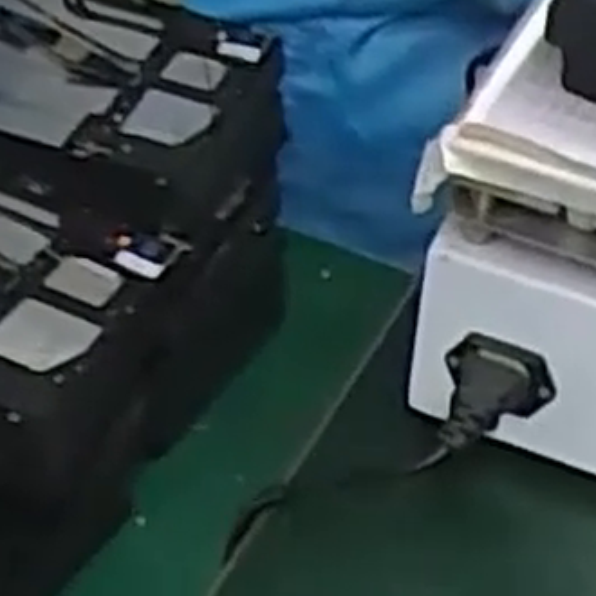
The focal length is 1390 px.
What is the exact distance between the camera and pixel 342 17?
1025 millimetres

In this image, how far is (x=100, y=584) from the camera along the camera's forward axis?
776 mm

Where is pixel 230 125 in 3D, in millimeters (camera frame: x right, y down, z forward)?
(-37, -95, 776)

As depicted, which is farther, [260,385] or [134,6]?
[260,385]

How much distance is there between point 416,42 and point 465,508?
0.547 meters

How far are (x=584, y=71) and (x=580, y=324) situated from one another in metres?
0.090

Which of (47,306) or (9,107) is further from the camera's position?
(9,107)

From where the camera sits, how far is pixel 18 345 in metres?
0.641

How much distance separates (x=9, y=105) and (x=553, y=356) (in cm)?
39.7

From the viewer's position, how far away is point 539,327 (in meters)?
0.507

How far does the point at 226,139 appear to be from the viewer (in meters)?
0.771

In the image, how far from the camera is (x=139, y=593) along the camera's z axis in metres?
0.774

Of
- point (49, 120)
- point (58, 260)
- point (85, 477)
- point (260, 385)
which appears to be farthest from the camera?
point (260, 385)

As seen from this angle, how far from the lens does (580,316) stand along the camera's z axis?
0.495m

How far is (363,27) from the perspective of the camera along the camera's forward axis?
1.023 metres

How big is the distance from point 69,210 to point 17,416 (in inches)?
6.03

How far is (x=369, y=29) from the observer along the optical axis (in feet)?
3.354

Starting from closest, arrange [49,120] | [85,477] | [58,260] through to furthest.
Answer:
[85,477] < [58,260] < [49,120]

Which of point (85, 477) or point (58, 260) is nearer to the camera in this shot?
point (85, 477)

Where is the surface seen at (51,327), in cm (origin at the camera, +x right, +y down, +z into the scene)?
(-11.6, 1.4, 65.6)

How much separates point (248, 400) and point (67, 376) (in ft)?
1.198

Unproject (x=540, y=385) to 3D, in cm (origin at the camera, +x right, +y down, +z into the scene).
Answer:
(9.2, 3.3, 52.1)

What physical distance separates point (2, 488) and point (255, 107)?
28.8 cm
